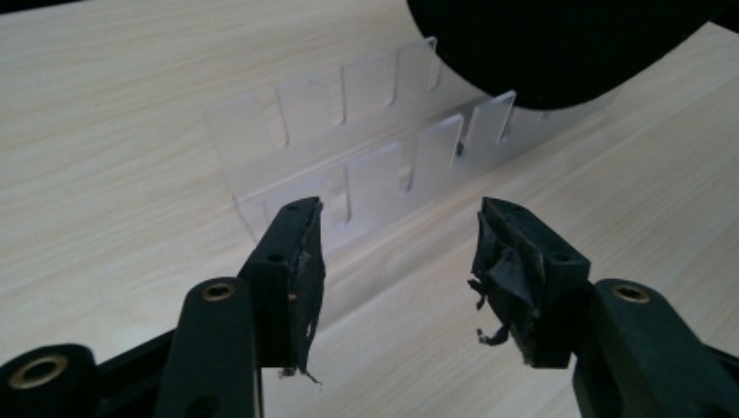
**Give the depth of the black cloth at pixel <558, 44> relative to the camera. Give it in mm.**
191 millimeters

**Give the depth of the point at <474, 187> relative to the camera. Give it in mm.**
266 millimeters

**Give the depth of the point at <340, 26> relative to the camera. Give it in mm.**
368 millimeters

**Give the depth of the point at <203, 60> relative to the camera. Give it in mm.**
321 millimeters

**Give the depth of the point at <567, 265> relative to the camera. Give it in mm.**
73 millimeters

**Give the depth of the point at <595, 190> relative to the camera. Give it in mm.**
260 millimeters

